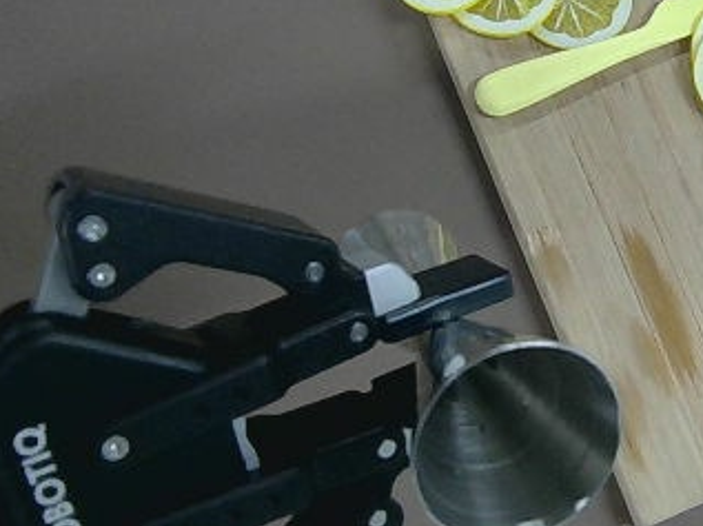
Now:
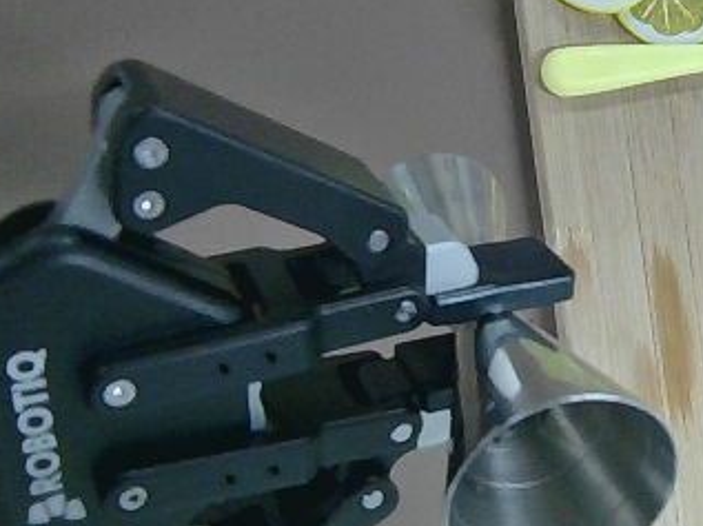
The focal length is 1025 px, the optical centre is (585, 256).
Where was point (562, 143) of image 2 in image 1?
[512, 157]
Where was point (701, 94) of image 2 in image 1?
[628, 81]
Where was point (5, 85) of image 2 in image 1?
[19, 238]
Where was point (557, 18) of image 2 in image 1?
[480, 51]
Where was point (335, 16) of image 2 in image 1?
[288, 104]
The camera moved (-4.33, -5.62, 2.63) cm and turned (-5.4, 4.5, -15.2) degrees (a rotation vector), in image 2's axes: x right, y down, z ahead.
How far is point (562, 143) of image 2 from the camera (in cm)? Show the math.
In image 1: (512, 157)
Lens distortion: small
Corrected for the turn = (512, 157) rotated by (5.4, -4.5, 15.2) degrees = (472, 31)
Shift in y = 31 − 143 = -112 px
Pixels from centre = 31 − 256 = -225 px
Depth = (focal length × move down − pixels from centre × move ahead) / shift = (1025 × (-5.62) − (-225) × 2.63) / (-112) = (-5760.5 − (-591.75)) / (-112) = -5168.75 / (-112) = 46.1 cm
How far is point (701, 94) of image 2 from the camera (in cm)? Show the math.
In image 1: (628, 81)
Lens distortion: small
Corrected for the turn = (628, 81) rotated by (5.4, -4.5, 15.2) degrees = (607, -12)
Shift in y = -12 − 94 = -106 px
Pixels from centre = -12 − 256 = -268 px
Depth = (focal length × move down − pixels from centre × move ahead) / shift = (1025 × (-5.62) − (-268) × 2.63) / (-106) = (-5760.5 − (-704.84)) / (-106) = -5055.66 / (-106) = 47.7 cm
